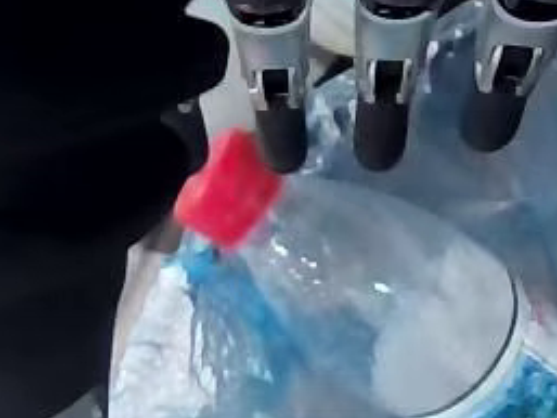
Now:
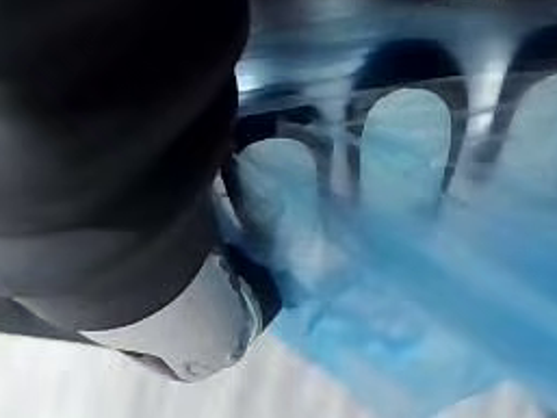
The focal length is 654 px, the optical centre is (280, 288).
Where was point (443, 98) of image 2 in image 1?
moved
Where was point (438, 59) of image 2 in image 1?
moved
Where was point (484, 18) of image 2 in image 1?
moved
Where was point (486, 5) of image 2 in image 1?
moved
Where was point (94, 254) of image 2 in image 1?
on the gripper
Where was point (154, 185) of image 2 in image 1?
on the gripper
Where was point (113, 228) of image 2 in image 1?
on the gripper
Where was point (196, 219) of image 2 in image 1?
on the gripper
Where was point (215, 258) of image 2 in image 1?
on the gripper
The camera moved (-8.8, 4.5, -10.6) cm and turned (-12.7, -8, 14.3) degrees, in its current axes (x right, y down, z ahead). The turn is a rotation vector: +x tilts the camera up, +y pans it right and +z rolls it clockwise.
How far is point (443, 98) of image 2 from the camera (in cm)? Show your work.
In image 1: it moved, so can't triangulate
Depth ≈ 9.3 cm
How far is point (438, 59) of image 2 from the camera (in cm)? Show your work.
In image 1: it moved, so can't triangulate
Depth ≈ 9.0 cm
